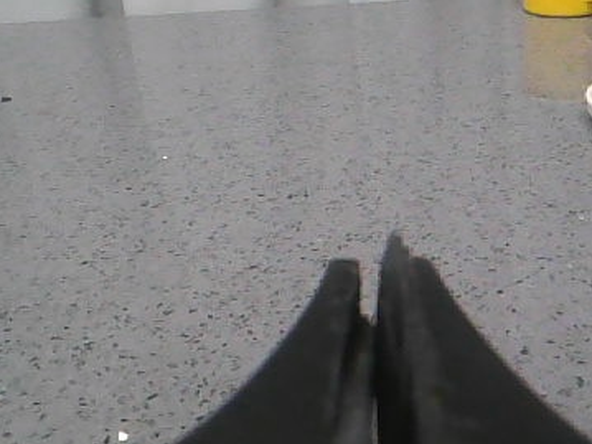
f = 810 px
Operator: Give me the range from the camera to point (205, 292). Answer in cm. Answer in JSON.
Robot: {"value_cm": 30.3}
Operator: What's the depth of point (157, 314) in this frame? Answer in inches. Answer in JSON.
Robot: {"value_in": 11.5}
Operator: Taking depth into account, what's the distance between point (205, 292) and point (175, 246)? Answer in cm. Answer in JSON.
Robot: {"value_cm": 3.9}
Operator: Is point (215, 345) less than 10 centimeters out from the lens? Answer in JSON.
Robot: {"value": false}
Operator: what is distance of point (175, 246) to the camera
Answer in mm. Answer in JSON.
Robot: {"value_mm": 335}
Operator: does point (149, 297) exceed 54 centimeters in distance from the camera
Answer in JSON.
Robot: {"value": false}
